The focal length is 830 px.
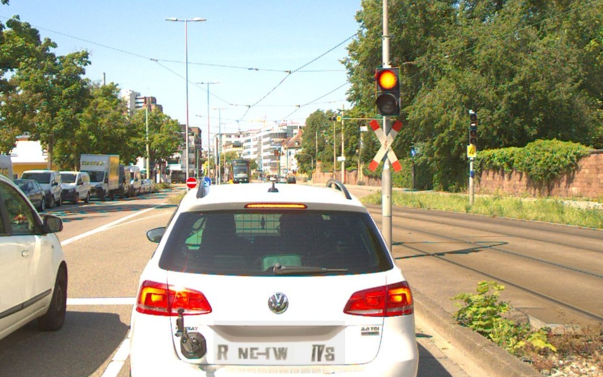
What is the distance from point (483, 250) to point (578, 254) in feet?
5.51

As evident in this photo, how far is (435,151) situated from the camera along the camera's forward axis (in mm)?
53830

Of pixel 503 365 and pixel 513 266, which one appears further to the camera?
pixel 513 266

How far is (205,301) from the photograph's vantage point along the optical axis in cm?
446

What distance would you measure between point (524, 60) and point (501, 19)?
445cm

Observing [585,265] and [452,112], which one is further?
[452,112]

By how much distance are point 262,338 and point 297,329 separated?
0.24 metres

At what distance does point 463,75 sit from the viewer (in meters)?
51.2

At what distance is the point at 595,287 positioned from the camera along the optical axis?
10085mm

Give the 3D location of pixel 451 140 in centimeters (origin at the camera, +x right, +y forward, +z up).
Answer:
(939, 5277, 288)

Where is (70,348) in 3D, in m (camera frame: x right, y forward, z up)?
(-2.04, 7.29, -1.34)

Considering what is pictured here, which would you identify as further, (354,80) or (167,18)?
(354,80)

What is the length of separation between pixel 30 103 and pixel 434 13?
26414mm

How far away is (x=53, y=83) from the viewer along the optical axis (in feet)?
179

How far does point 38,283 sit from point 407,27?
50195mm

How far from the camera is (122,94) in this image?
7290 centimetres

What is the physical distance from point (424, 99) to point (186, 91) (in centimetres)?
1532

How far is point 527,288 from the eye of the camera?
10.3 meters

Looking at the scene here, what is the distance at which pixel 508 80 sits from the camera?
51.7 metres

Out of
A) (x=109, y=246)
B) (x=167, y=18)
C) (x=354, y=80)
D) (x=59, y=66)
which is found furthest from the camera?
(x=354, y=80)

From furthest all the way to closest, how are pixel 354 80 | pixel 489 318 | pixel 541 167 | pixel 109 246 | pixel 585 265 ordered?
pixel 354 80
pixel 541 167
pixel 109 246
pixel 585 265
pixel 489 318

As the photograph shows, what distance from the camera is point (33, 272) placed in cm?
705

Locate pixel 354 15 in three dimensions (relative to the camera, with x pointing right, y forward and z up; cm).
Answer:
(383, 6071, 1194)
